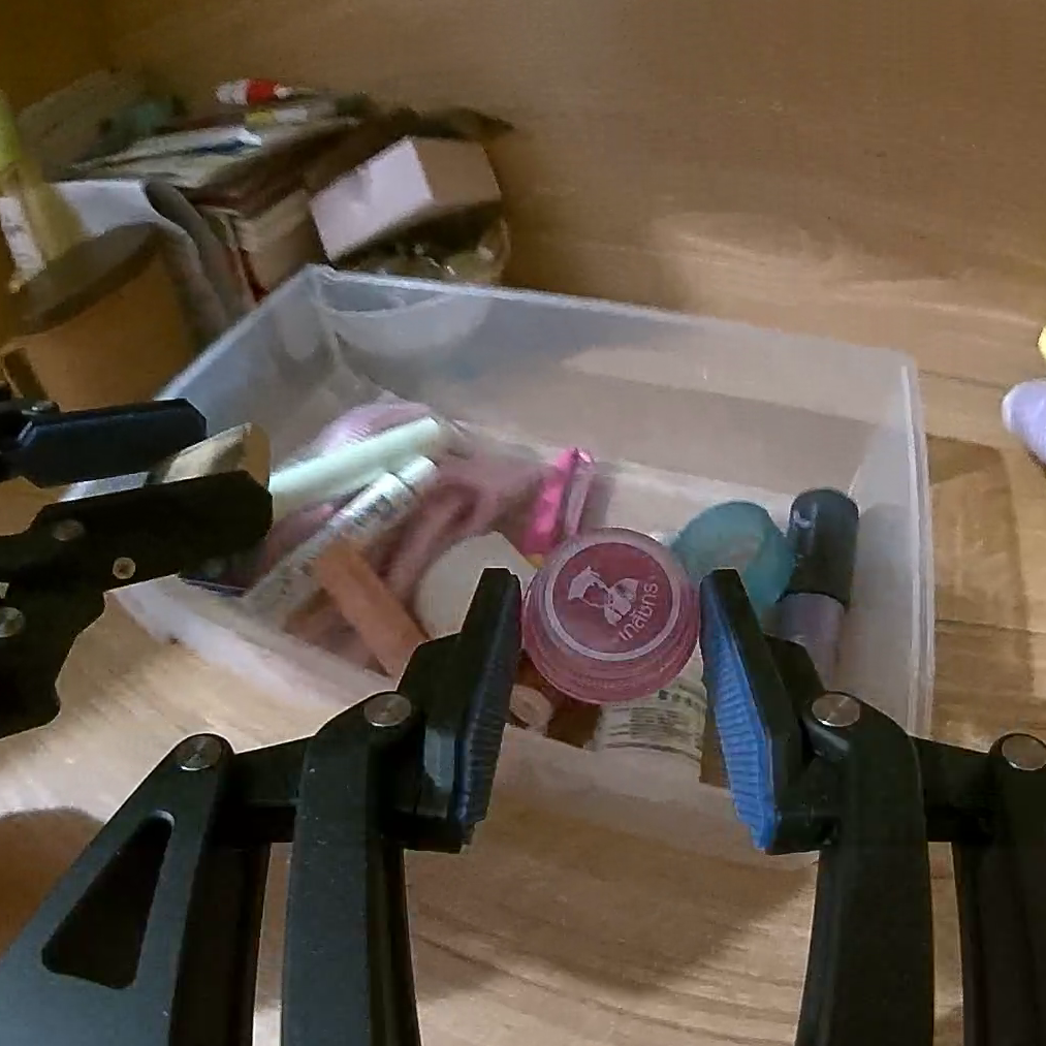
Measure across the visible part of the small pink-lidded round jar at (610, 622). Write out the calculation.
Physical span: about 3.4 cm
Edges: (610, 529), (610, 702)
Span in pixels = 702 - 529 = 173 px
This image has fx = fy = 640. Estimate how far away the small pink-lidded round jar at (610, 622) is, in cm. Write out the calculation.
Distance from the camera = focal length * physical span / span in pixels = 640 * 3.4 / 173 = 12.6 cm
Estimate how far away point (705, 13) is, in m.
0.24
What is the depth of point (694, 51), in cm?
25.5
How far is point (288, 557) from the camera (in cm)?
18.2
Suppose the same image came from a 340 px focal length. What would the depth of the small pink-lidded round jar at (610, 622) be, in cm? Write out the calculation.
Distance from the camera = focal length * physical span / span in pixels = 340 * 3.4 / 173 = 6.7 cm
